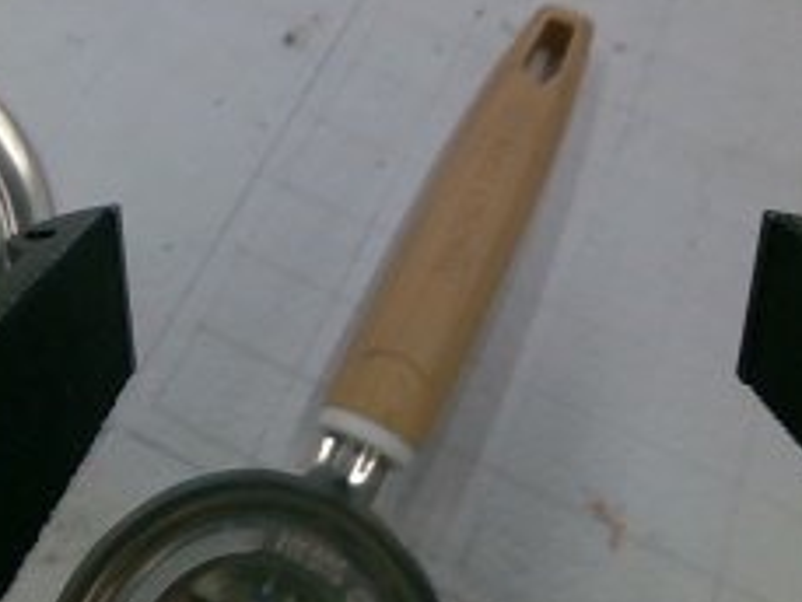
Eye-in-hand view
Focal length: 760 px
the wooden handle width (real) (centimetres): 2
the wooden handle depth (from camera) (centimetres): 15
